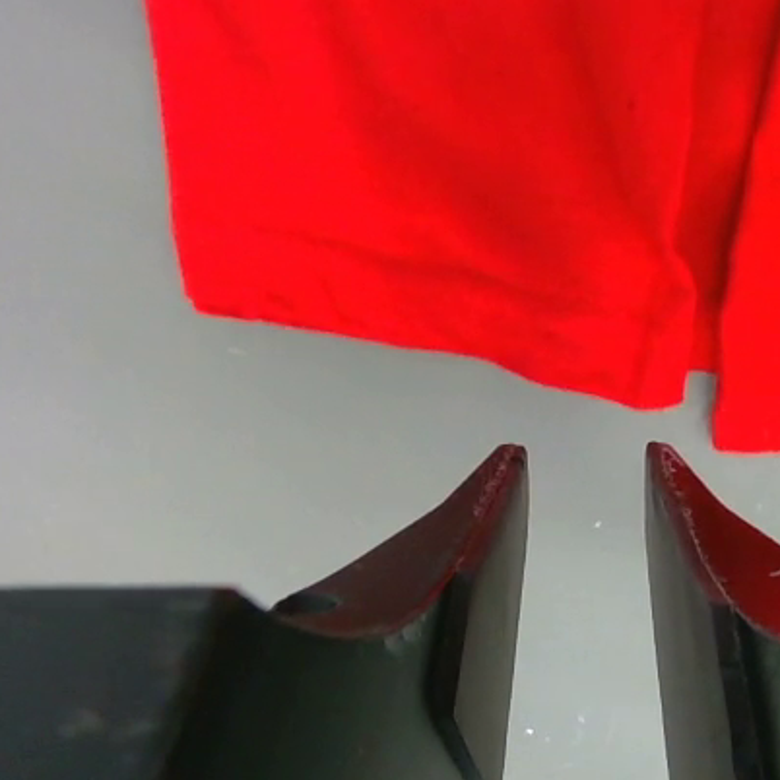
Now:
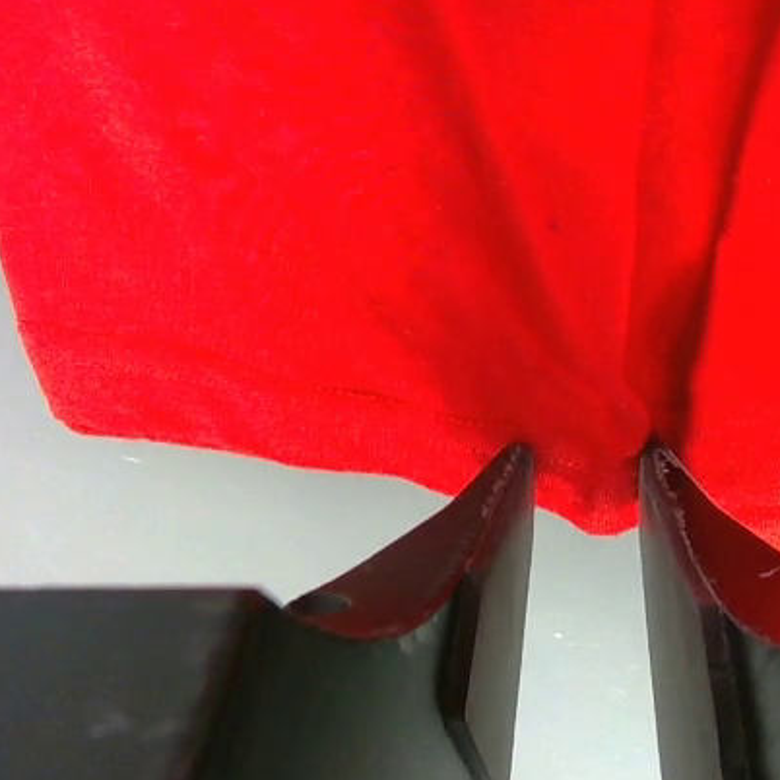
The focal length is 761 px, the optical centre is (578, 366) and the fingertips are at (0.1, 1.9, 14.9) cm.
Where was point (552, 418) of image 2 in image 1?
[613, 293]
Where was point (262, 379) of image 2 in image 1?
[367, 259]
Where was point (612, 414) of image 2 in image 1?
[664, 286]
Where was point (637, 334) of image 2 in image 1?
[688, 211]
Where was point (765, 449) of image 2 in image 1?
out of view
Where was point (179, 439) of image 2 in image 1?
[288, 319]
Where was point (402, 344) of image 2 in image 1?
[489, 225]
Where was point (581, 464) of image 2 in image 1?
[634, 340]
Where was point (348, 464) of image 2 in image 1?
[435, 343]
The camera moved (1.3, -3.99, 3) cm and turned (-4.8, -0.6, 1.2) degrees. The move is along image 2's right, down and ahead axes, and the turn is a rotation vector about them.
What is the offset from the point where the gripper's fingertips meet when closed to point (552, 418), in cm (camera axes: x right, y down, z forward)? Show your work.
In image 1: (613, 293)
Lens distortion: small
Without the rotation = (613, 293) rotated by (4.8, 0.6, -1.2) degrees = (619, 227)
Parallax in y = 227 - 418 = -191 px
Pixels from centre = 227 - 366 = -139 px
Depth = (focal length * move down - pixels from centre * move ahead) / parallax = (761 * (-3.99) - (-139) * 3) / (-191) = (-3036.39 - (-417)) / (-191) = -2619.39 / (-191) = 13.7 cm
Right of the camera = (x - centre x) * depth / focal length = (552 - 578) * 13.7 / 761 = -0.5 cm
Down from the camera = (y - centre y) * depth / focal length = (418 - 366) * 13.7 / 761 = 0.9 cm
From the fingertips = (right, down, depth) - fingertips = (-0.5, 0.9, 13.7) - (0.1, 1.9, 14.9) = (-0.6, -1.0, -1.2) cm
Between the fingers? maybe
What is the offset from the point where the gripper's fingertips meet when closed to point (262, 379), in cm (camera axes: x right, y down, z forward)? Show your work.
In image 1: (367, 259)
Lens distortion: small
Without the rotation = (367, 259) rotated by (4.8, 0.6, -1.2) degrees = (370, 198)
Parallax in y = 198 - 379 = -181 px
Pixels from centre = 198 - 366 = -168 px
Depth = (focal length * move down - pixels from centre * move ahead) / parallax = (761 * (-3.99) - (-168) * 3) / (-181) = (-3036.39 - (-504)) / (-181) = -2532.39 / (-181) = 14.0 cm
Right of the camera = (x - centre x) * depth / focal length = (262 - 578) * 14.0 / 761 = -5.8 cm
Down from the camera = (y - centre y) * depth / focal length = (379 - 366) * 14.0 / 761 = 0.2 cm
From the fingertips = (right, down, depth) - fingertips = (-5.8, 0.2, 14.0) - (0.1, 1.9, 14.9) = (-5.9, -1.7, -0.9) cm
Between the fingers? no
